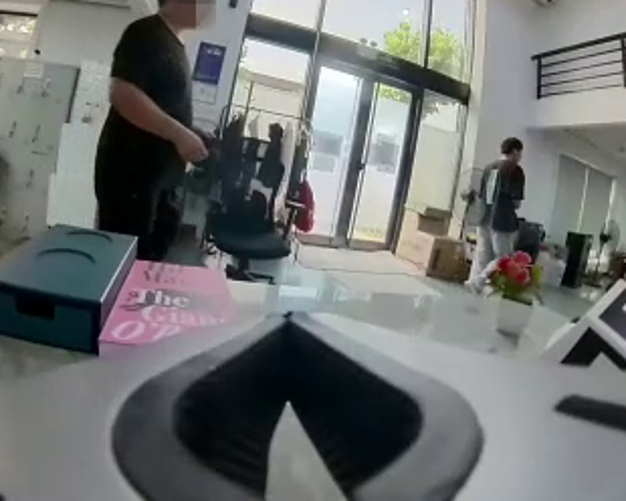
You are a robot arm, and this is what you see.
So how far away from us is the surface at (431, 91) in this picture (m)? Reply in plain English. -> About 3.75 metres from the camera.
So how far away from us is the surface at (33, 29) in this picture (m)? Reply in plain English. -> About 1.88 metres from the camera.
So how far away from us is the surface at (334, 67) in this picture (m)? Reply in plain English. -> About 3.24 metres from the camera.
